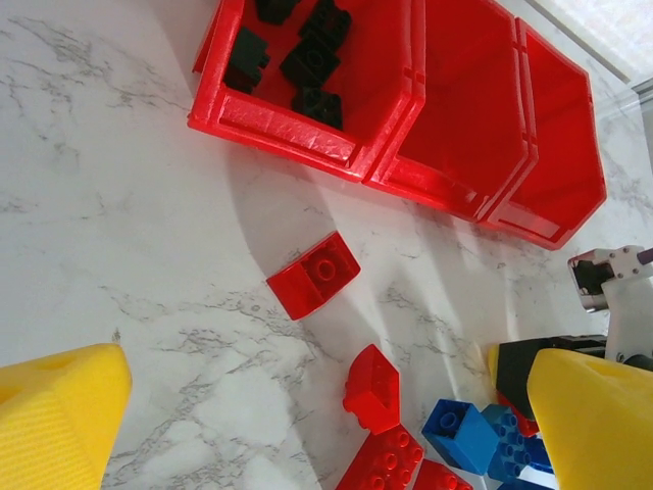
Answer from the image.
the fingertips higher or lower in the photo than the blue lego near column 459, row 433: higher
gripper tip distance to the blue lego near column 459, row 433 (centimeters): 22.3
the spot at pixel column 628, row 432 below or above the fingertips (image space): below
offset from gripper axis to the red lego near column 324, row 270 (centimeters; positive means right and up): -0.4, -7.0
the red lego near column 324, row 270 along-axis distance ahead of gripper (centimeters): 14.8
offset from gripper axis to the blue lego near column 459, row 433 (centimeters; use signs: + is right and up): 8.9, -17.5
